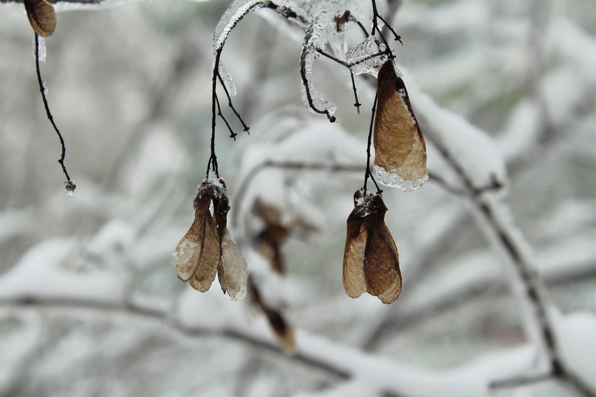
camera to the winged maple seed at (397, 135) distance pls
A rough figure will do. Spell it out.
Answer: sixteen centimetres
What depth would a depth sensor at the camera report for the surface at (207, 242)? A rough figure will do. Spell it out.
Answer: sixteen centimetres
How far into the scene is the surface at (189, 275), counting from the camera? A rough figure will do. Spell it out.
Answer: sixteen centimetres
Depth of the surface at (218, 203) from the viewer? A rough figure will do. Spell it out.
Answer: seventeen centimetres
